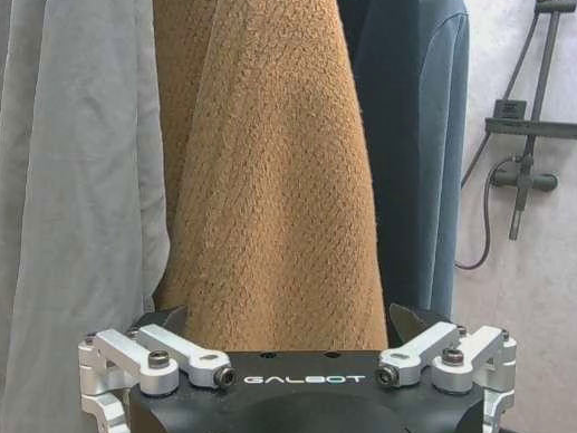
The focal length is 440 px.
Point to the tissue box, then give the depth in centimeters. This photo doesn't show any tissue box.
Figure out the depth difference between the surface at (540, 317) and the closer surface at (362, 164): 129.1 centimetres
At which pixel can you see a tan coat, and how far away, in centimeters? (266, 162), 21.0 centimetres
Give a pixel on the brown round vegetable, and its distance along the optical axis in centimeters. I can't see the brown round vegetable here.
